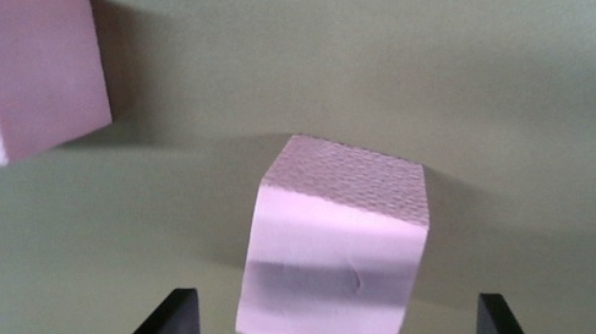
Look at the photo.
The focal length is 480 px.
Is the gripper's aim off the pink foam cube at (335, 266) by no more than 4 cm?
Yes
